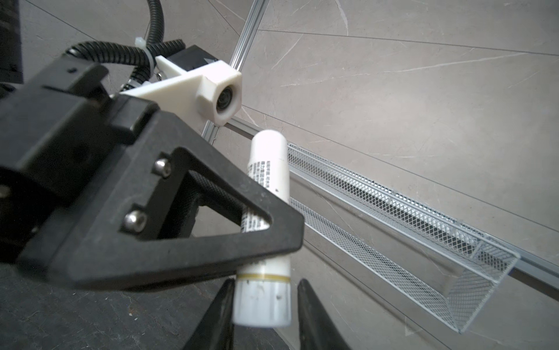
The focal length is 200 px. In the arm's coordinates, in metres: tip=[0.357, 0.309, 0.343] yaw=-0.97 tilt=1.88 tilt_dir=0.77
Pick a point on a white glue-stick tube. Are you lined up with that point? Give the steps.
White glue-stick tube: pixel (263, 285)
Going straight down, the gripper lands at: (265, 287)
Offset right in the image ~ -0.006 m
Offset up in the image ~ -0.015 m
Image right, in the arm's axes = (cos(yaw), sin(yaw)) = (cos(-0.97), sin(-0.97)) = (0.565, -0.825)
Image up, in the arm's axes = (-sin(yaw), cos(yaw)) = (0.825, 0.565)
Move = offset right * image right + offset up * image up = -0.006 * (0.565, -0.825) + (-0.015) * (0.825, 0.565) = (-0.016, -0.004) m
Target = tip + move = (0.357, 0.309) + (-0.016, -0.004) = (0.341, 0.305) m
Length of the move = sqrt((-0.016)**2 + (-0.004)**2) = 0.016 m
Lined up (within 0.02 m)? 0.016 < 0.02, so yes
